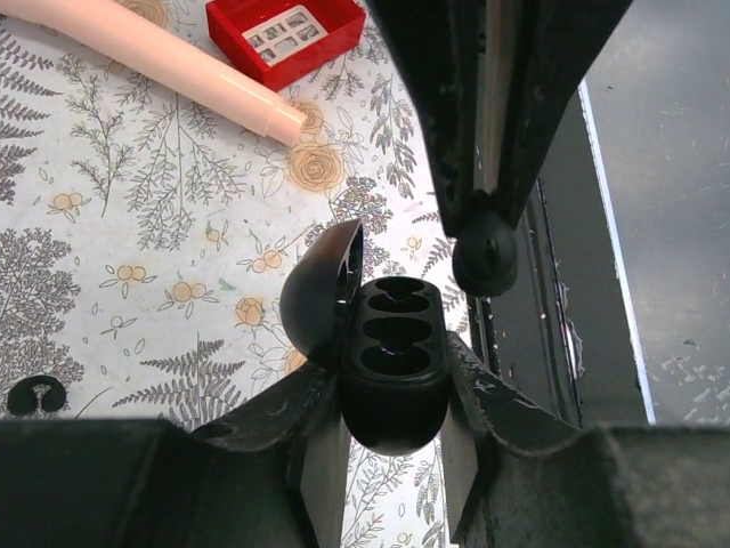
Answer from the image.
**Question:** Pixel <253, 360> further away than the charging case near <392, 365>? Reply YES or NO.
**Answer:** YES

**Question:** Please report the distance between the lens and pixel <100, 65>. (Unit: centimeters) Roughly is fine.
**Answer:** Roughly 36 centimeters from the viewpoint.

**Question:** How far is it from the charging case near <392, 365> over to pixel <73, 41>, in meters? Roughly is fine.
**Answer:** Somewhere around 0.37 meters.

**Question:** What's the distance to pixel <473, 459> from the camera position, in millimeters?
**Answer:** It's about 73 millimeters away.

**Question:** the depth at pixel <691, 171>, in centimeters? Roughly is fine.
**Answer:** Roughly 44 centimeters from the viewpoint.

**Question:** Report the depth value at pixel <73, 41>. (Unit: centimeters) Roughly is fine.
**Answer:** Somewhere near 36 centimeters.

